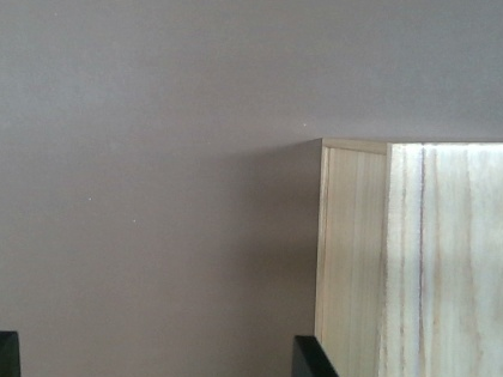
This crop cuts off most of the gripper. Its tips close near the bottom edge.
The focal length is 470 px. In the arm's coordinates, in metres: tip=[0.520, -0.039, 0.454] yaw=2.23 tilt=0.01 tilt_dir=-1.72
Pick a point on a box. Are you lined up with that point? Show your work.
Box: at (446, 278)
Spot straight below the gripper: (181, 206)
Offset right in the picture ≈ 0.244 m
Offset up in the picture ≈ -0.045 m
Picture right, in the arm's axes = (cos(yaw), sin(yaw)) = (cos(2.23), sin(2.23)) = (-0.612, 0.790)
Picture up, in the arm's axes = (-sin(yaw), cos(yaw)) = (-0.790, -0.612)
Move = offset right · picture right + offset up · picture up = 0.244 · (-0.612, 0.790) + (-0.045) · (-0.790, -0.612) = (-0.114, 0.220) m
New position = tip + move = (0.520, -0.039) + (-0.114, 0.220) = (0.406, 0.181) m
Distance to move = √((-0.114)² + 0.220²) = 0.248 m
Lined up (within 0.02 m)? 0.248 ≥ 0.02, so no
